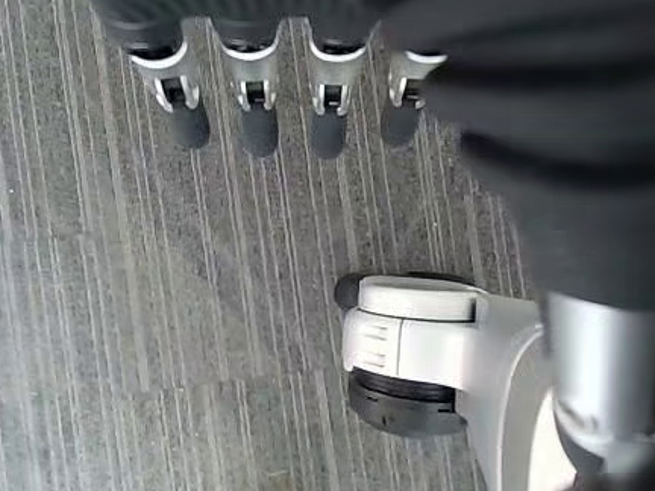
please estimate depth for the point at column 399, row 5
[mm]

The camera is 66 mm from the point at column 399, row 5.

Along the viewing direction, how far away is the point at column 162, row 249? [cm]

It's roughly 67 cm from the lens.

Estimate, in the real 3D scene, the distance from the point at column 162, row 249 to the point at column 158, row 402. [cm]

Close to 22 cm.

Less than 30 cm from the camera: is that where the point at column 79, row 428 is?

Nope

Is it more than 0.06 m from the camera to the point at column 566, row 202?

Yep

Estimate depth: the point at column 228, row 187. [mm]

Maybe 667 mm.

